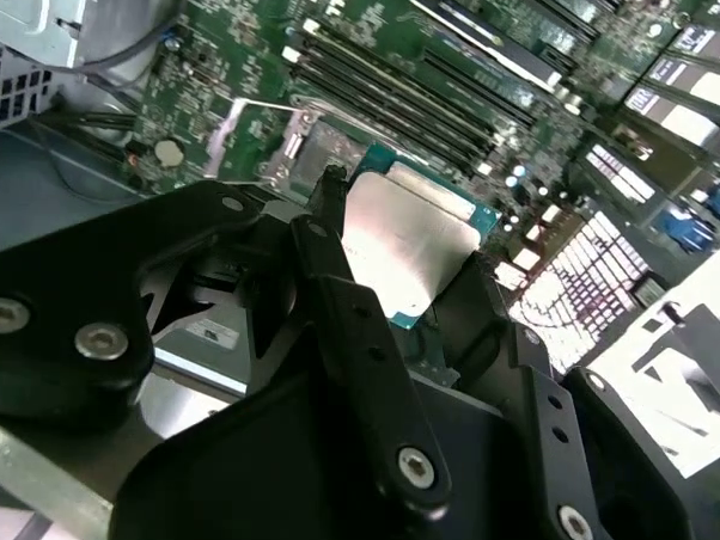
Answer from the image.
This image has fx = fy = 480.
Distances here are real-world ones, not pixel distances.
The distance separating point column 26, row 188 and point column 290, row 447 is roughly 32.9 centimeters.
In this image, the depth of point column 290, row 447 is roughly 6.5 centimeters.
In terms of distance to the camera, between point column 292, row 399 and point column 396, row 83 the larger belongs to point column 396, row 83.
